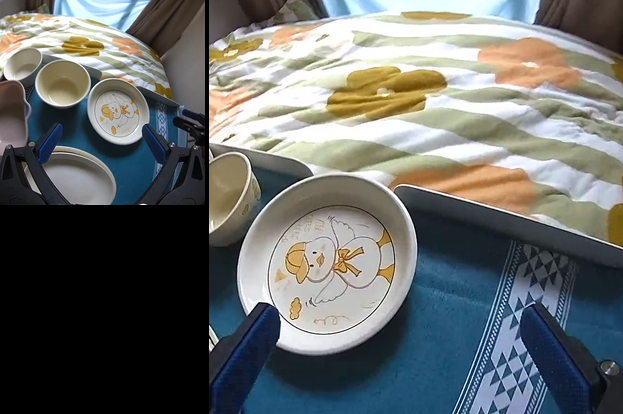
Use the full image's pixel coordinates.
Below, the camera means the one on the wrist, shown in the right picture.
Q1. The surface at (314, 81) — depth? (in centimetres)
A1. 73.6 cm

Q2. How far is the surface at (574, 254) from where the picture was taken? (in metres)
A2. 0.224 m

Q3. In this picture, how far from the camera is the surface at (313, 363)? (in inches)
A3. 8.1 in

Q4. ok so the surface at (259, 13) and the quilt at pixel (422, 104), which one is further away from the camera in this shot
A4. The surface at (259, 13)

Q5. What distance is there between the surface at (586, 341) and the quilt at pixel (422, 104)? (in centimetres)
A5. 56.5 cm

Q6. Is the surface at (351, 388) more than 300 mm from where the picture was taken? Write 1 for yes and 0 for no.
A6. 0

